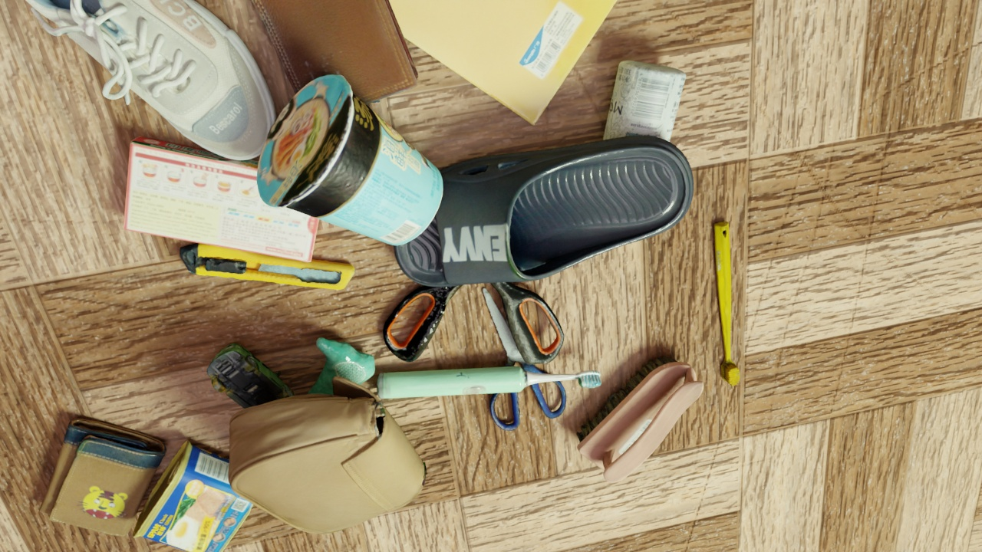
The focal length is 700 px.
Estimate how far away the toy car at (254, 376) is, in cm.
67.0
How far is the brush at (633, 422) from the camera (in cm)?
73.9
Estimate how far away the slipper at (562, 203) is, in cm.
59.0
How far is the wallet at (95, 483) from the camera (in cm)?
68.9
